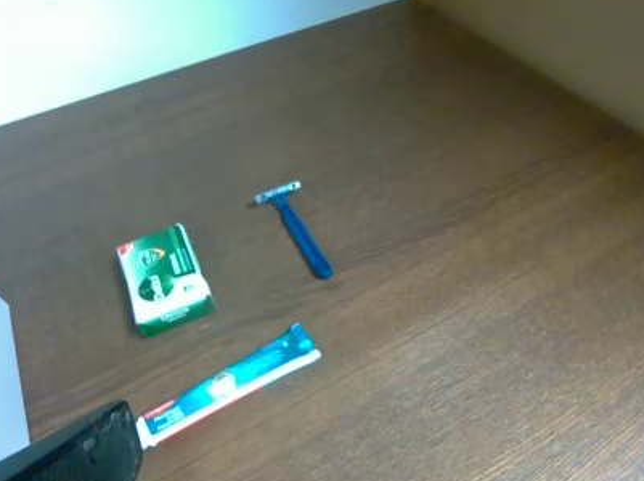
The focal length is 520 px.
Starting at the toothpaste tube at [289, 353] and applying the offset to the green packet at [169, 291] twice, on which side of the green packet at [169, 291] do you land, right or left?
left
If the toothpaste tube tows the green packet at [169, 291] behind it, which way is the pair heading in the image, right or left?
right
